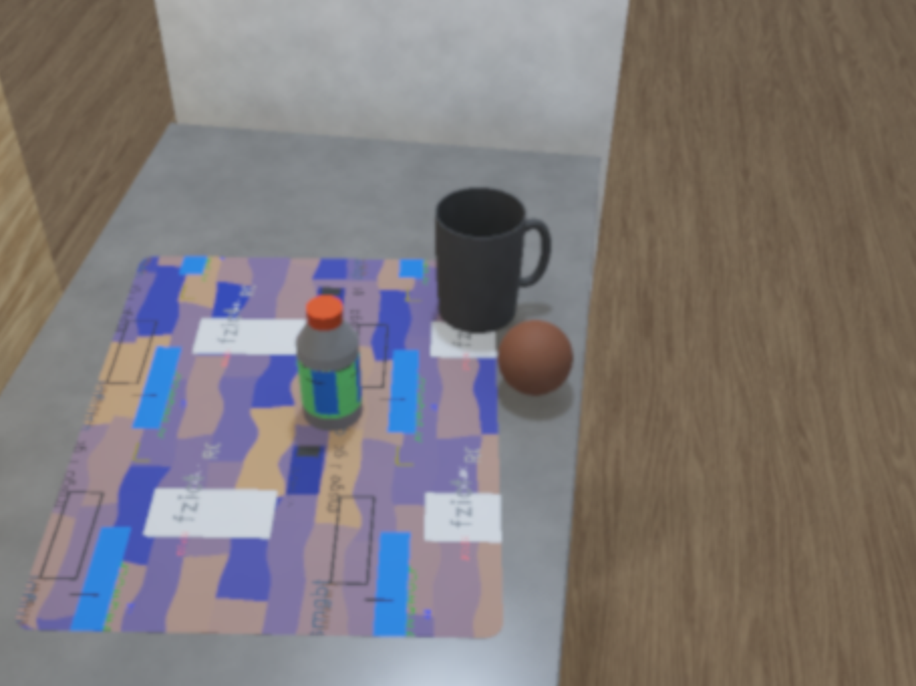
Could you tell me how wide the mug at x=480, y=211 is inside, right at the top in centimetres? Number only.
8.0
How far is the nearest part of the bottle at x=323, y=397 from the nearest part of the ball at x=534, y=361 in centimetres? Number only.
12.1
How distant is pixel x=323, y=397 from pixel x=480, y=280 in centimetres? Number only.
18.8
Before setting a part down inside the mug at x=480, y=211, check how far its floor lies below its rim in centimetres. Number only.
10.5
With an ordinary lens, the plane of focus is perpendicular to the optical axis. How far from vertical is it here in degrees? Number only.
40
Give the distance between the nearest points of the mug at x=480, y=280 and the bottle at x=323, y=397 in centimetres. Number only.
12.6
